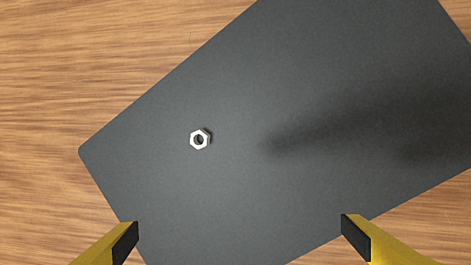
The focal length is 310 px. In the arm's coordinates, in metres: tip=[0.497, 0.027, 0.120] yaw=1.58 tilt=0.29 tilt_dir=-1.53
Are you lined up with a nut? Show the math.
Nut: pixel (195, 141)
Spot straight below the gripper: (273, 176)
Error right in the picture ≈ -0.071 m
Error up in the picture ≈ 0.032 m
Picture right, in the arm's axes = (cos(yaw), sin(yaw)) = (cos(1.58), sin(1.58)) = (-0.009, 1.000)
Picture up, in the arm's axes = (-sin(yaw), cos(yaw)) = (-1.000, -0.009)
Move = error right × picture right + error up × picture up = -0.071 × (-0.009, 1.000) + 0.032 × (-1.000, -0.009) = (-0.031, -0.071) m
Target = tip + move = (0.497, 0.027) + (-0.031, -0.071) = (0.466, -0.044) m
Length of the move = √((-0.031)² + (-0.071)²) = 0.077 m
Lined up (within 0.02 m)? 0.077 ≥ 0.02, so no
